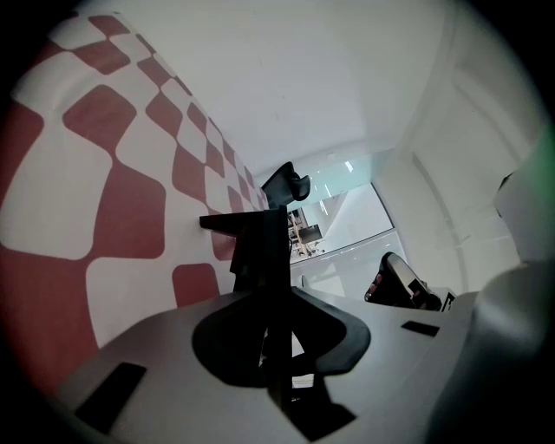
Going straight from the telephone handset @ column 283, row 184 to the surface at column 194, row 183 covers 91.6 centimeters.
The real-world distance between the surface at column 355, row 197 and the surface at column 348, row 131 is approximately 156.1 centimeters.
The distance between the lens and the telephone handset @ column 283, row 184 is 103.2 centimeters.
